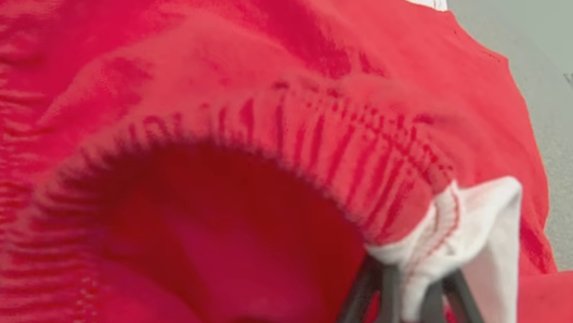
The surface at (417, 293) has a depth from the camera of 83mm.
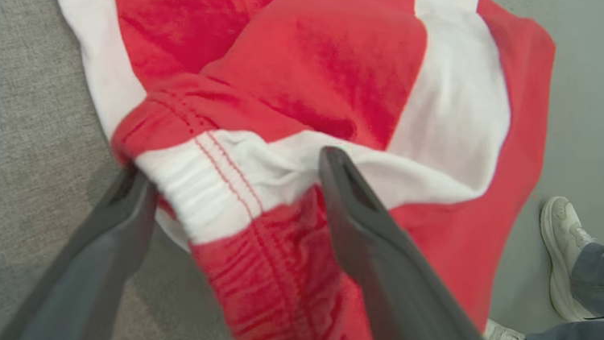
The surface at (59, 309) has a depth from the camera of 60mm.
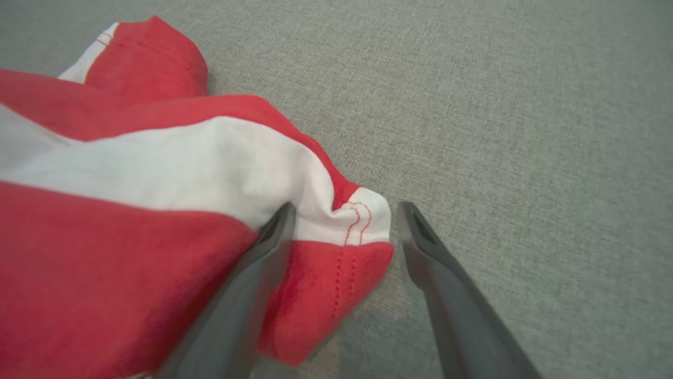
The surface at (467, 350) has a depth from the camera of 57mm.
